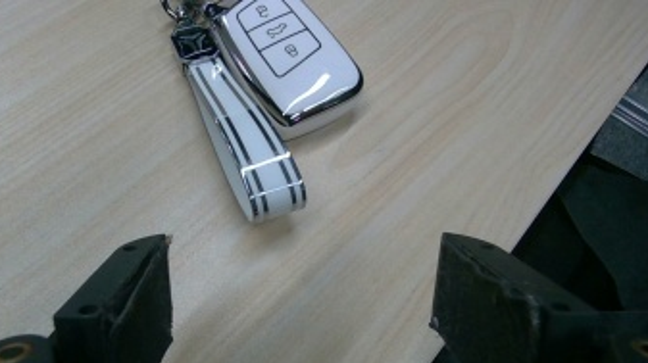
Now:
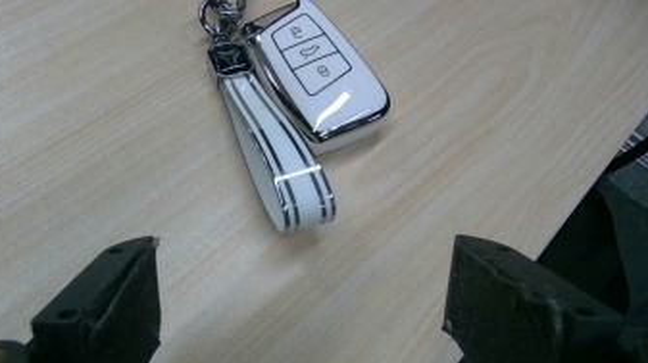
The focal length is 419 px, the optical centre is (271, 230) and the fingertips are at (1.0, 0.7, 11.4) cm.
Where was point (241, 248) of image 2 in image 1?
[212, 240]
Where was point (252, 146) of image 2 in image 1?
[219, 136]
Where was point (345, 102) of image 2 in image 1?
[317, 83]
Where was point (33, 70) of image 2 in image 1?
out of view
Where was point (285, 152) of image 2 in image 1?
[253, 141]
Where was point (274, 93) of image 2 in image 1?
[241, 76]
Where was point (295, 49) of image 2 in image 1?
[261, 29]
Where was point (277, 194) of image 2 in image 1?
[245, 185]
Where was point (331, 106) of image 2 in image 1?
[301, 87]
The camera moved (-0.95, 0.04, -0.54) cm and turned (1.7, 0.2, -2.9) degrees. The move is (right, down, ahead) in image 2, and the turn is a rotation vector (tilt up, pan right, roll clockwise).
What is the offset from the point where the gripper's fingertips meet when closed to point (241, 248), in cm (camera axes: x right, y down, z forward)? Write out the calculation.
Same point in image 1: (212, 240)
Lens distortion: small
Corrected for the turn = (212, 240) rotated by (-1.7, -0.2, 2.9) degrees = (210, 249)
Parallax in x = 210 - 241 = -31 px
Pixels from centre = 210 - 271 = -61 px
Depth = (focal length * move right - pixels from centre * move ahead) / parallax = (419 * (-0.95) - (-61) * (-0.54)) / (-31) = (-398.05 - 32.94) / (-31) = -430.99 / (-31) = 13.9 cm
Right of the camera = (x - centre x) * depth / focal length = (241 - 271) * 13.9 / 419 = -1.0 cm
Down from the camera = (y - centre y) * depth / focal length = (248 - 230) * 13.9 / 419 = 0.6 cm
Offset = (right, down, depth) - fingertips = (-1.0, 0.6, 13.9) - (1.0, 0.7, 11.4) = (-2.0, -0.1, 2.5) cm
Would closing now pinch that exact spot? no
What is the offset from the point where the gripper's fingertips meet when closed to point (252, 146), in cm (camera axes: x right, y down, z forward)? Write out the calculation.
Same point in image 1: (219, 136)
Lens distortion: small
Corrected for the turn = (219, 136) rotated by (-1.7, -0.2, 2.9) degrees = (222, 146)
Parallax in x = 222 - 252 = -30 px
Pixels from centre = 222 - 271 = -49 px
Depth = (focal length * move right - pixels from centre * move ahead) / parallax = (419 * (-0.95) - (-49) * (-0.54)) / (-30) = (-398.05 - 26.46) / (-30) = -424.51 / (-30) = 14.2 cm
Right of the camera = (x - centre x) * depth / focal length = (252 - 271) * 14.2 / 419 = -0.6 cm
Down from the camera = (y - centre y) * depth / focal length = (146 - 230) * 14.2 / 419 = -2.8 cm
Offset = (right, down, depth) - fingertips = (-0.6, -2.8, 14.2) - (1.0, 0.7, 11.4) = (-1.6, -3.5, 2.8) cm
Would closing now pinch that exact spot? no
